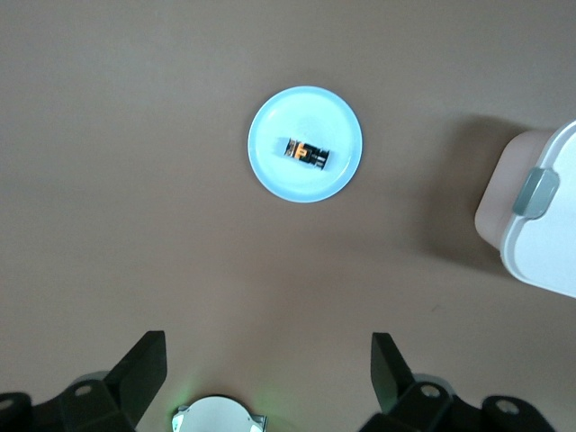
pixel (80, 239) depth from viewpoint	24.9 in
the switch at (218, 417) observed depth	27.1 in
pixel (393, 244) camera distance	24.7 in
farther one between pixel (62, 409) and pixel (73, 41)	pixel (73, 41)
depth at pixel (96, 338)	27.1 in
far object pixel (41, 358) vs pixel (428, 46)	pixel (41, 358)
